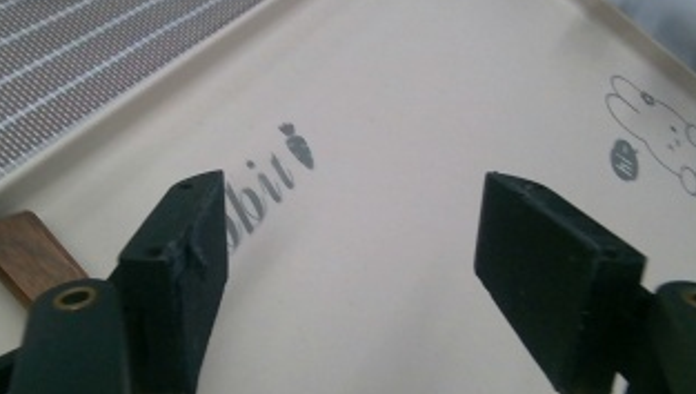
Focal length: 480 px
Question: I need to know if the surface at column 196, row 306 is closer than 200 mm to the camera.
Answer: yep

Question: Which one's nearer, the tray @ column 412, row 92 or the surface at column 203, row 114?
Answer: Comparing how far the tray @ column 412, row 92 and the surface at column 203, row 114 are from the camera, the nearer is the surface at column 203, row 114.

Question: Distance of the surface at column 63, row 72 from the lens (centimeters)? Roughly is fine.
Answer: The depth of the surface at column 63, row 72 is 16 cm.

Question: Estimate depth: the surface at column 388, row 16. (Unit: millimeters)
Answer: The surface at column 388, row 16 sits 243 mm from the camera.

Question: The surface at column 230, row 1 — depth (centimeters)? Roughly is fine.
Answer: From where the picture was taken, the surface at column 230, row 1 is about 20 cm away.

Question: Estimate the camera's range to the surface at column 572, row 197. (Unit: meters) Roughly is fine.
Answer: The camera is separated from the surface at column 572, row 197 by 0.24 m.

